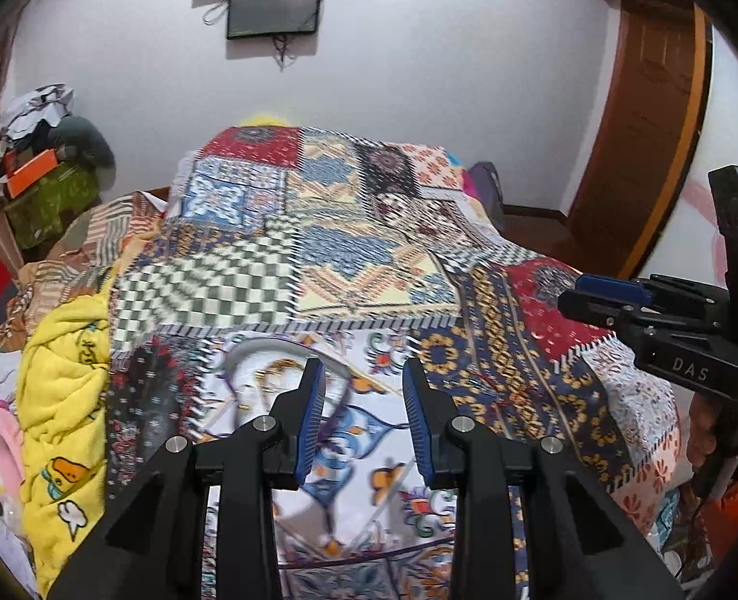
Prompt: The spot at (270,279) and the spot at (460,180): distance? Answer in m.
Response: Approximately 0.678 meters.

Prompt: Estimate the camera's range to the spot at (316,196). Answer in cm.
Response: I'd say 59.1 centimeters.

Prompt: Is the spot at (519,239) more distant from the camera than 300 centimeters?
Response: no

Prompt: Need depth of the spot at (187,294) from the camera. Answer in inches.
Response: The depth is 10.7 inches.

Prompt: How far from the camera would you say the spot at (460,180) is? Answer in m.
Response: Maybe 0.777 meters.

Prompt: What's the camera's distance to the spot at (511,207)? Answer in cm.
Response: Depth: 185.7 centimeters.

